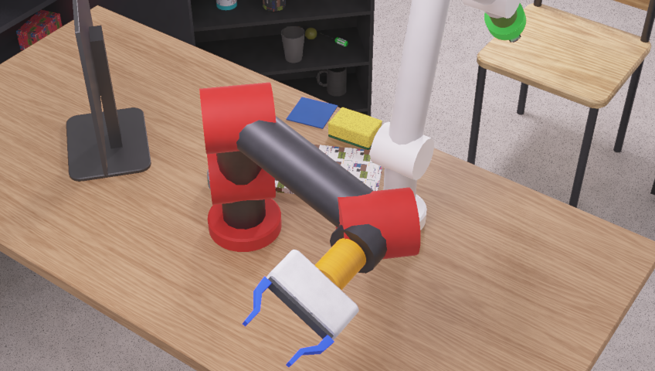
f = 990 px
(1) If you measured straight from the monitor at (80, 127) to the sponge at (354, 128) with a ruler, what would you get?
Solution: 0.60 metres
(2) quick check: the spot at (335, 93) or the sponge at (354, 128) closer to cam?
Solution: the sponge at (354, 128)
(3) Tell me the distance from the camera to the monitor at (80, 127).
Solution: 2.16 metres
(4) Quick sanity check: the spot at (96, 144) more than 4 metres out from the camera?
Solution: no
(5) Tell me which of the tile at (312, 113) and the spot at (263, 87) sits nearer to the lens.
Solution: the spot at (263, 87)
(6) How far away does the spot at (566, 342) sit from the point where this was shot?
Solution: 1.72 metres
